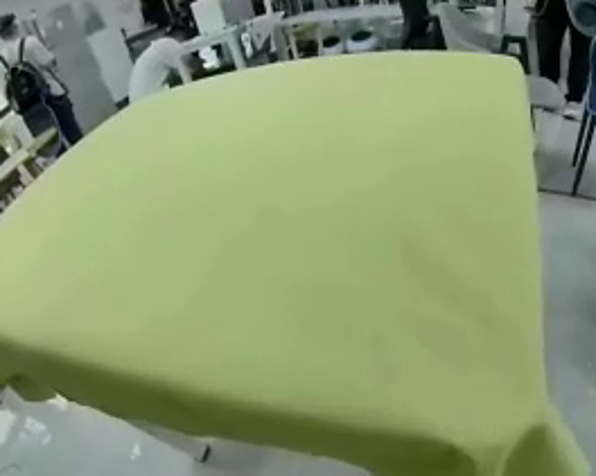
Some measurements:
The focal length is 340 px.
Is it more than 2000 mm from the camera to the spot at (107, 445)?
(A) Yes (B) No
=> (B) No
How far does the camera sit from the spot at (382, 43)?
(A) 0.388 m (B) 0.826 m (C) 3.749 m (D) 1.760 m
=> (C) 3.749 m
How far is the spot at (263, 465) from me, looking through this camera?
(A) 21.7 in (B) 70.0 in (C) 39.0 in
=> (C) 39.0 in
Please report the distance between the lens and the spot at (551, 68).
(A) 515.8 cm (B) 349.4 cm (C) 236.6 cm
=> (C) 236.6 cm
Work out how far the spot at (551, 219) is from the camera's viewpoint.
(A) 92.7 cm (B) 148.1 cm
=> (B) 148.1 cm
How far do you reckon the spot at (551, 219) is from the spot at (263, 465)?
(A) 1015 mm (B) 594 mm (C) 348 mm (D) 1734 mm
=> (D) 1734 mm
